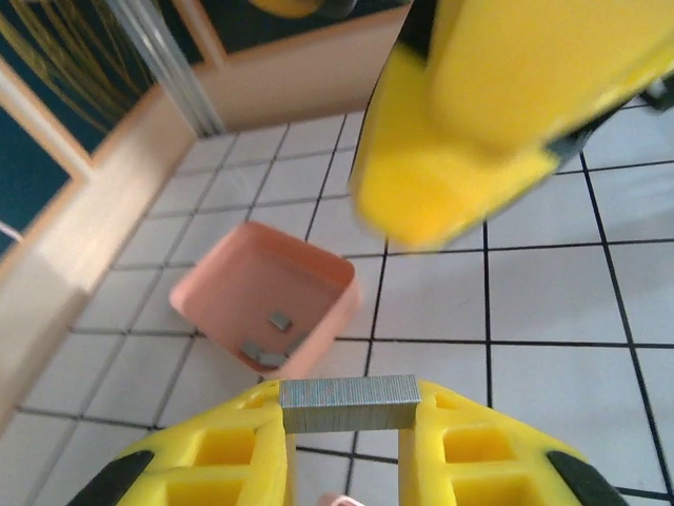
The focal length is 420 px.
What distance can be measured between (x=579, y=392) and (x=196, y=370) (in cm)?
33.9

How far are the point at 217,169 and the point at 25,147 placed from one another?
253 millimetres

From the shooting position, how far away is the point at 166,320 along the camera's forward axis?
480 mm

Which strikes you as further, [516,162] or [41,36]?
[41,36]

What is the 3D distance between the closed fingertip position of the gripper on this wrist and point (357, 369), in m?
0.278

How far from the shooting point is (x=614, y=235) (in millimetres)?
368

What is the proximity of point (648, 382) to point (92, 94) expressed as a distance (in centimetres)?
71.1

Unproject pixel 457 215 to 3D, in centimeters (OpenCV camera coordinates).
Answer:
(2.3, -0.7, 7.7)

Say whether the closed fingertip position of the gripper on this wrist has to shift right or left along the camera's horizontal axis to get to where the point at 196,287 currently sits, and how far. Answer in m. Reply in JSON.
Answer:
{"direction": "left", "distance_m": 0.152}

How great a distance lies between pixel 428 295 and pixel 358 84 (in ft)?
1.418

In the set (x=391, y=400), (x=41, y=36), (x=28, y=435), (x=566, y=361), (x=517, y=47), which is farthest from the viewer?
(x=41, y=36)

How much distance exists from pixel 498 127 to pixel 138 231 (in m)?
0.649

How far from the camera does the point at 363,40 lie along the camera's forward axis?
62.6cm

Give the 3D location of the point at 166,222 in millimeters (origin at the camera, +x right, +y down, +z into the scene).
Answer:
(-249, -48, 615)

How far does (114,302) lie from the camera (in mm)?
533

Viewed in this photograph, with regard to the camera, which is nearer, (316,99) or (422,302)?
(422,302)

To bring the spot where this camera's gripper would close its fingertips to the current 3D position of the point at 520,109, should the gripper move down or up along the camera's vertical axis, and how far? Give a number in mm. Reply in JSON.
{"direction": "up", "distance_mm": 55}

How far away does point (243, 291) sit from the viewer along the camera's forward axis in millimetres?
467

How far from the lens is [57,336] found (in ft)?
1.692

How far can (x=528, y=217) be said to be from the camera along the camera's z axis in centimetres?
41.1

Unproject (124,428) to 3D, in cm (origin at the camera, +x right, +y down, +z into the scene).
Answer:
(-20.4, 16.8, 40.1)

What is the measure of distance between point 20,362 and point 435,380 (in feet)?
1.526

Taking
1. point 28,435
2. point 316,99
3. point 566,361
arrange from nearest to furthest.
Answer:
point 566,361 → point 28,435 → point 316,99

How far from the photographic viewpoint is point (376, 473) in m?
0.304

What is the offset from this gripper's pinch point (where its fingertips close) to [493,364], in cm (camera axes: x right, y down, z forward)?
(12.4, 5.2, 23.5)

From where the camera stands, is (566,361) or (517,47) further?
(566,361)

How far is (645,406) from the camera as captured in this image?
10.94 inches
